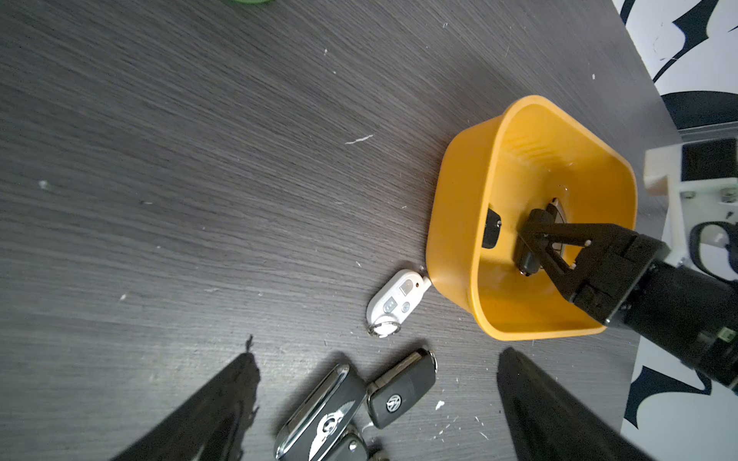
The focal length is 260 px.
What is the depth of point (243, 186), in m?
0.154
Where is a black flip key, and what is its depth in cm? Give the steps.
Position in the image: (403, 385)
Endpoints: (368, 412), (436, 362)
Apparent size = √((436 - 368)² + (412 - 362)²) = 84 px
True size ≈ 6.7 cm
Distance = focal length × true size / apparent size = 260 × 6.7 / 84 = 20.7 cm
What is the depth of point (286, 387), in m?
0.175
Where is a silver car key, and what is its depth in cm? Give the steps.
Position in the image: (319, 421)
Endpoints: (302, 403), (340, 435)
Apparent size = √((340 - 302)² + (435 - 403)²) = 50 px
True size ≈ 3.4 cm
Distance = focal length × true size / apparent size = 260 × 3.4 / 50 = 17.7 cm
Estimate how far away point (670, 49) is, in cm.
42.1
